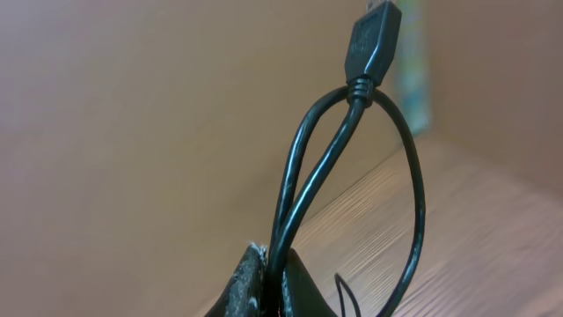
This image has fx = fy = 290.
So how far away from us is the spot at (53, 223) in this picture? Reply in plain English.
Approximately 418 mm.
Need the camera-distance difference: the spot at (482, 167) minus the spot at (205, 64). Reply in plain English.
By about 184 mm.
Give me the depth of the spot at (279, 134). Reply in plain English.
Around 543 mm.
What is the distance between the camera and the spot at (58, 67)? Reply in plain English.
I'd say 342 mm.
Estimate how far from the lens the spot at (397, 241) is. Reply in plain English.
Close to 580 mm.
